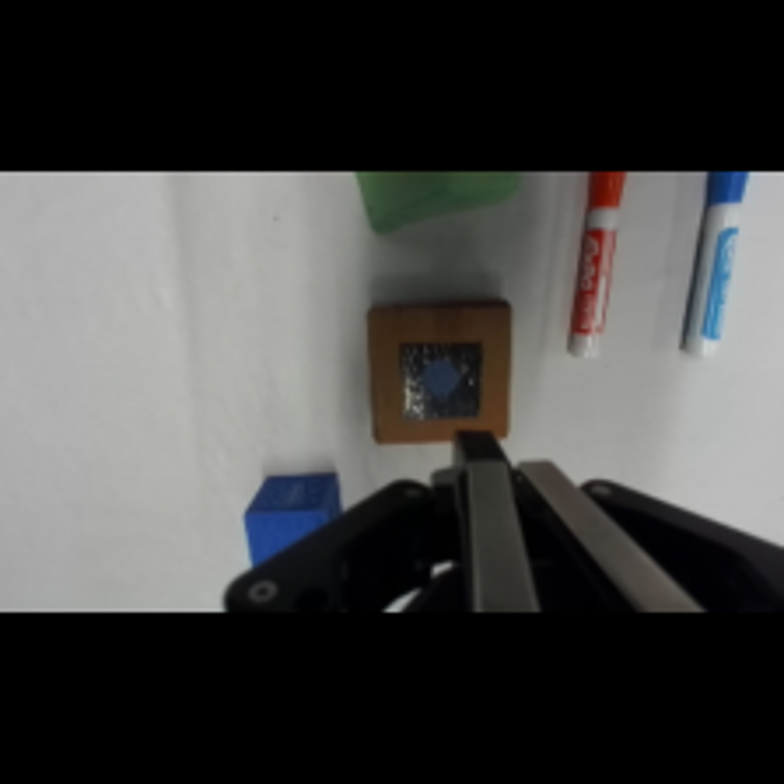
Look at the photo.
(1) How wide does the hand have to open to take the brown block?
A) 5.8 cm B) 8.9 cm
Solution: B
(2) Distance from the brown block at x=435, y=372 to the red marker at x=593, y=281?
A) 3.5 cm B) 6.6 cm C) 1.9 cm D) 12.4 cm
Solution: D
